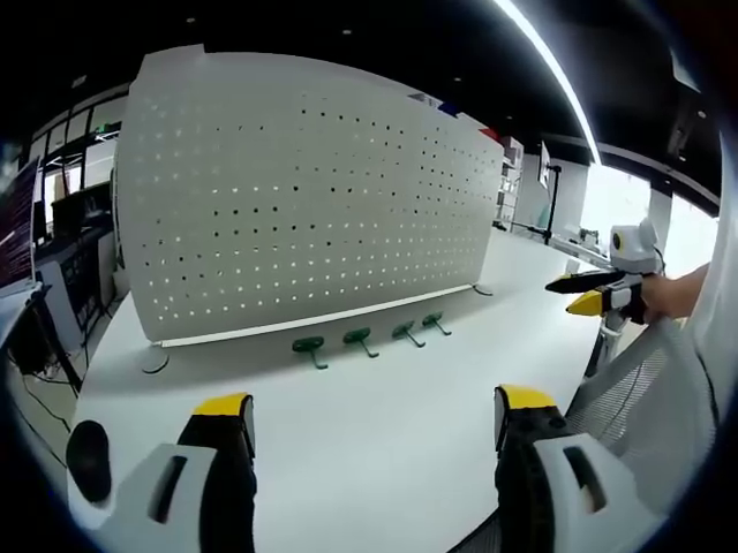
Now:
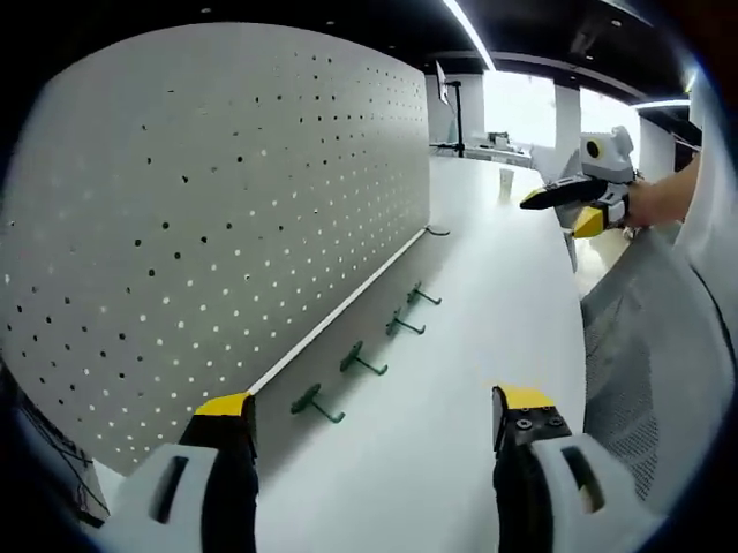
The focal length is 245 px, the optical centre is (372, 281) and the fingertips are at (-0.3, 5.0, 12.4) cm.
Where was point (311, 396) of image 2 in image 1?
[312, 346]
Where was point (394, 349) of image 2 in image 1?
[391, 348]
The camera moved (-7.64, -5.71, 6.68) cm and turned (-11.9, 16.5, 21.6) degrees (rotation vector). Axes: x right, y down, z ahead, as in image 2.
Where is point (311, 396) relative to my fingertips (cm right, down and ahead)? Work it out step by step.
Same point in image 1: (312, 346)
Lens distortion: too large to triangulate
Depth ≈ 23.4 cm
Right of the camera ≈ -6.5 cm
Down from the camera ≈ 12.2 cm
From the fingertips = (right, down, depth) - fingertips = (-6.5, 12.2, 23.4) - (-0.3, 5.0, 12.4) = (-6.2, 7.2, 11.0) cm
If I closed now, would that point be between the fingertips? no
